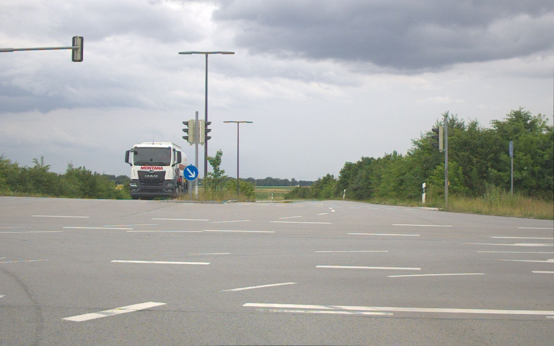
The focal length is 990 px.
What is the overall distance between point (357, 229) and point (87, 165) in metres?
56.6

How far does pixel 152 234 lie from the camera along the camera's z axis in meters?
19.6

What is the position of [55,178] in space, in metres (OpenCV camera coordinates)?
(-13.64, 0.52, 61.44)

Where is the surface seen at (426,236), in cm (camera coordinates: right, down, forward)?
(308, 136, 2012)

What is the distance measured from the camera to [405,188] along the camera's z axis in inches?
2133

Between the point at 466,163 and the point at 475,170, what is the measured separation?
0.67 meters

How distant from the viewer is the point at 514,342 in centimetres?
857

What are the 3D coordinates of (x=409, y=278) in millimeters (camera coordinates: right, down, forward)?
(1773, 1424, 13009)

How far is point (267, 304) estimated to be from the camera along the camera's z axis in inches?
410

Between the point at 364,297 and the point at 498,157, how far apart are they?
113ft

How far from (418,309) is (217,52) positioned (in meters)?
35.8

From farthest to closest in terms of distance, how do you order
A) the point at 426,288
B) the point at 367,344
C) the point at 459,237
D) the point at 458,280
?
the point at 459,237
the point at 458,280
the point at 426,288
the point at 367,344

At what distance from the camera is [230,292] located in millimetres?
11244

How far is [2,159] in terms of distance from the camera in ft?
181

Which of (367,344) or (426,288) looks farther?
(426,288)

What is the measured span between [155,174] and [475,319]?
4308 cm

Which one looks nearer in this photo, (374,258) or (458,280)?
(458,280)

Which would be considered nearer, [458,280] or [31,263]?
[458,280]

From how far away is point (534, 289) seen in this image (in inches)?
476

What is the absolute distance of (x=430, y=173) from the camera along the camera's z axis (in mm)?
50920

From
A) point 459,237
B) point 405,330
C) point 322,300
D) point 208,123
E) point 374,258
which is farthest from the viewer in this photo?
point 208,123

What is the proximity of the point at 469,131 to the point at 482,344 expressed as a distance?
39.4 m

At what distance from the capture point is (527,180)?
43769 millimetres
